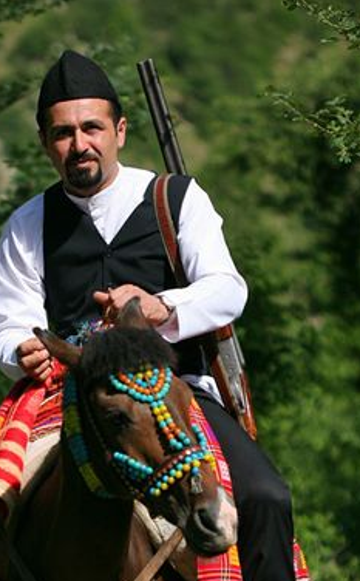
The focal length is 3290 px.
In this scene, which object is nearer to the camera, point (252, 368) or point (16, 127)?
point (252, 368)

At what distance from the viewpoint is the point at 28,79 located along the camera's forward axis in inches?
963

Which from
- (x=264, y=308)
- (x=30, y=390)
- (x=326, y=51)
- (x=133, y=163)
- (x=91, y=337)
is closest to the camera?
(x=91, y=337)

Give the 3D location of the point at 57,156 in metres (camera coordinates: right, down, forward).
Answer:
(-0.45, -0.49, 12.16)

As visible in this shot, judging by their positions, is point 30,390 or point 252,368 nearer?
point 30,390

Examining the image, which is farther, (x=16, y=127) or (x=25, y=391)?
(x=16, y=127)

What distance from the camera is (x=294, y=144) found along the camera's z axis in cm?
4063

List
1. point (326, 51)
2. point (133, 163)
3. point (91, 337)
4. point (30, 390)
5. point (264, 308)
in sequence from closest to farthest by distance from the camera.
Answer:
point (91, 337) < point (30, 390) < point (264, 308) < point (326, 51) < point (133, 163)

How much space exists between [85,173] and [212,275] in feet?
2.10

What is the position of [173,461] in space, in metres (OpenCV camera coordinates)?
(-0.02, 0.48, 9.26)

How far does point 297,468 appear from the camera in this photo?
981 inches

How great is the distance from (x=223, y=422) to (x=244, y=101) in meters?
33.4

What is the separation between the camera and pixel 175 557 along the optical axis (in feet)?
36.5

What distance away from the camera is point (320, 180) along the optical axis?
41.8 metres

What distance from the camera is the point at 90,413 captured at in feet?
31.8

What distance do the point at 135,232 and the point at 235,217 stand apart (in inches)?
842

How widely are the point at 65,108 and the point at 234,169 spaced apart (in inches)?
1166

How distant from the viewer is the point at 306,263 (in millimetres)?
41622

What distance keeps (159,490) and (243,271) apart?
16.0 meters

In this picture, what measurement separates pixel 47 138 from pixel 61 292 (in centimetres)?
58

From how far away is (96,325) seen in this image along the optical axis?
38.4 feet

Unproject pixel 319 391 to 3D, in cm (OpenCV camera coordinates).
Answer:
(119, 86, 2810)

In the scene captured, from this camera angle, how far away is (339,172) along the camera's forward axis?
1649 inches
